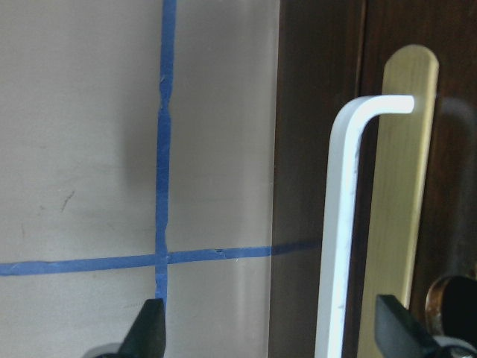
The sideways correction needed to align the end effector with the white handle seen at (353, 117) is 1.3in right.
